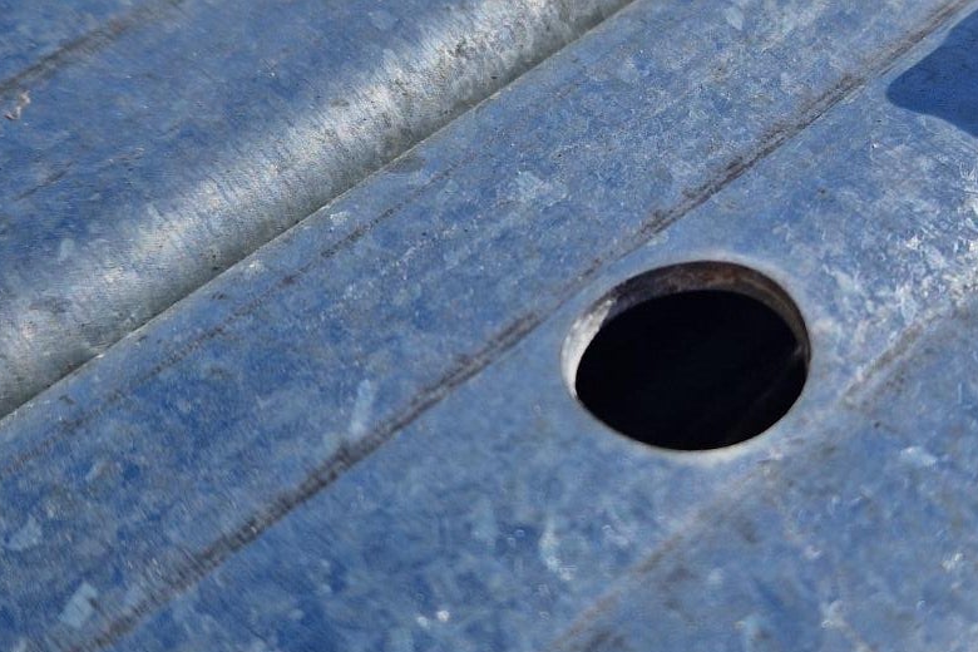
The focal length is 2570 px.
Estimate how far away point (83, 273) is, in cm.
19.8
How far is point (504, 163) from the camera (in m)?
0.20
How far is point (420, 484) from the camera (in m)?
0.18
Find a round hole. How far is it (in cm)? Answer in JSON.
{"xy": [691, 357], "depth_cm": 20.0}
